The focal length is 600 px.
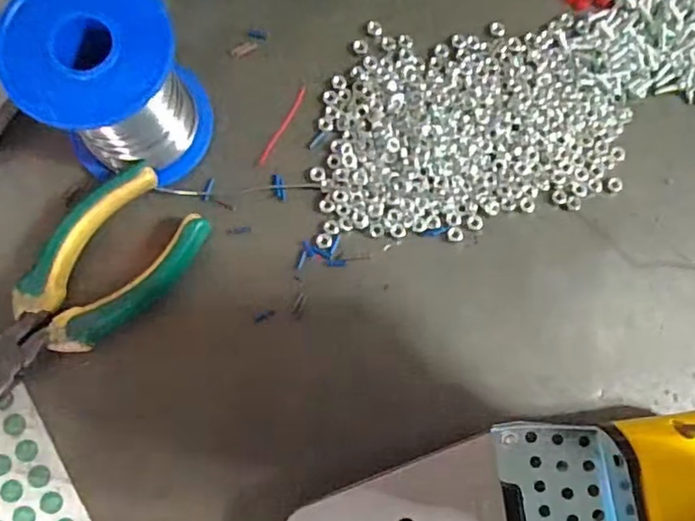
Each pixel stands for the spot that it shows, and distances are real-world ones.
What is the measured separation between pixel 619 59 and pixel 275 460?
0.839 feet

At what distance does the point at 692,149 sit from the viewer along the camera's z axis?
29.8 centimetres

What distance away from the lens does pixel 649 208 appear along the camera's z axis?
289 millimetres

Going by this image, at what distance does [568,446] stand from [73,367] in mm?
215

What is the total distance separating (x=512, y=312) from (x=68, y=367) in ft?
0.661

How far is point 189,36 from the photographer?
0.310 meters

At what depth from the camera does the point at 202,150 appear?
0.297 m

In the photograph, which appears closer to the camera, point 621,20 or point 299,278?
point 299,278

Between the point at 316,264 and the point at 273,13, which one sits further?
the point at 273,13

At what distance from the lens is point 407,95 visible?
0.296m

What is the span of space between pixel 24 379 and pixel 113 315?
0.154 ft

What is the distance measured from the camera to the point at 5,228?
0.290m

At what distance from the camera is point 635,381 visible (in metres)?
0.269

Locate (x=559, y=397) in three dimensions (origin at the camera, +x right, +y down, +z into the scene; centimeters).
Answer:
(9.9, 6.4, 26.8)

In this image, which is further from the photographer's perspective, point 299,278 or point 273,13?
point 273,13

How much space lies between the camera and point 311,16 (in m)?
0.315

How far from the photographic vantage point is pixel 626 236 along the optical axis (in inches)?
11.25

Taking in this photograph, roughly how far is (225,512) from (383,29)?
0.798ft

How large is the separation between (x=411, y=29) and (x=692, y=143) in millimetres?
150

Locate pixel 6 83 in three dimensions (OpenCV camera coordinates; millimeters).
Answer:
(-126, -64, 239)

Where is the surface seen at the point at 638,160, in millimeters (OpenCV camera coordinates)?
(143, -48, 295)
